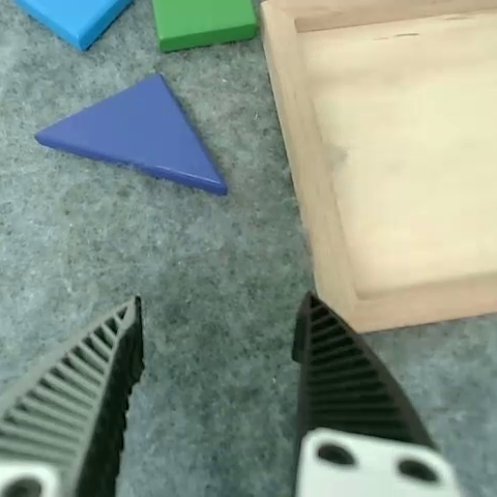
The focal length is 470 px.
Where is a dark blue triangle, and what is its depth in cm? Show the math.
Pixel: (135, 134)
Edges: (130, 166), (156, 74)
Size in the image = sqrt((156 - 130)^2 + (166 - 74)^2) = 96 px
Real size: about 2.8 cm
Depth = focal length * real size / size in the image = 470 * 2.8 / 96 = 13.7 cm
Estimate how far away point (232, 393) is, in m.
0.114
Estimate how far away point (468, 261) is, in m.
0.123
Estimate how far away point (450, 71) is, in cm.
13.7
